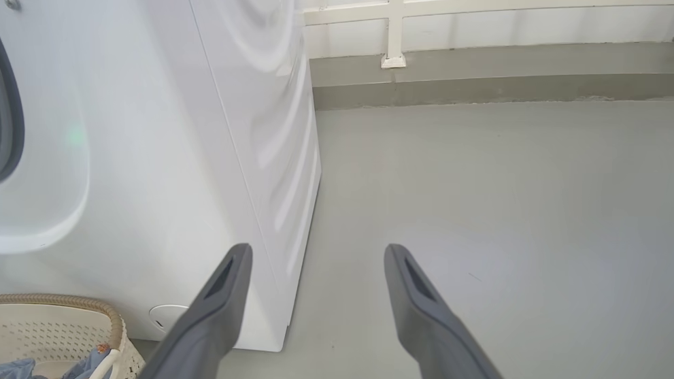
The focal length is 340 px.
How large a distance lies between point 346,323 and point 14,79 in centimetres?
44.6

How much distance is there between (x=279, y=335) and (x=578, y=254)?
467 mm

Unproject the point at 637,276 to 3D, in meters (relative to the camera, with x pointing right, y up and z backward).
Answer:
(0.428, -0.124, -0.500)

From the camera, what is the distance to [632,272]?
506 millimetres

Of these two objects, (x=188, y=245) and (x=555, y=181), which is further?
(x=555, y=181)

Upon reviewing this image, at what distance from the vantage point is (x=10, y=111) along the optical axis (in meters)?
0.23

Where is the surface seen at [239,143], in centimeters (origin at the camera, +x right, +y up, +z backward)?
(-8.4, 4.0, -28.7)

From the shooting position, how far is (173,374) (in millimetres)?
57

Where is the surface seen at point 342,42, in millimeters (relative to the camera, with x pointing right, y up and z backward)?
(15, 450, -1053)

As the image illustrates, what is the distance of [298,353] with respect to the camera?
1.456ft

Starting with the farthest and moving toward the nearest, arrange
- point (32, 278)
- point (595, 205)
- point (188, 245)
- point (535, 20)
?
point (535, 20) > point (595, 205) > point (32, 278) > point (188, 245)

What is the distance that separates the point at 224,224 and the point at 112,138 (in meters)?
0.10

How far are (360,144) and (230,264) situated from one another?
77.1cm

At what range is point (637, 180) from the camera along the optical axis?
0.66 meters

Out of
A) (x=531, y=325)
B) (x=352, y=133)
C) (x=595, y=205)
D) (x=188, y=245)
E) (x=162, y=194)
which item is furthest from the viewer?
(x=352, y=133)

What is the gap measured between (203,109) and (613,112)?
994 mm

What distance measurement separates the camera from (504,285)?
1.661 feet

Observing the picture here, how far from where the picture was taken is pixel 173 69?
196mm

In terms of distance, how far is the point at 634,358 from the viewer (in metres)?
0.41

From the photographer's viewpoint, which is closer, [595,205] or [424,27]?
[595,205]

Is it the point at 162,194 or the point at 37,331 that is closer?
the point at 162,194

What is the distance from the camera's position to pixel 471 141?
815 mm

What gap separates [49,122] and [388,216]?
0.52 metres
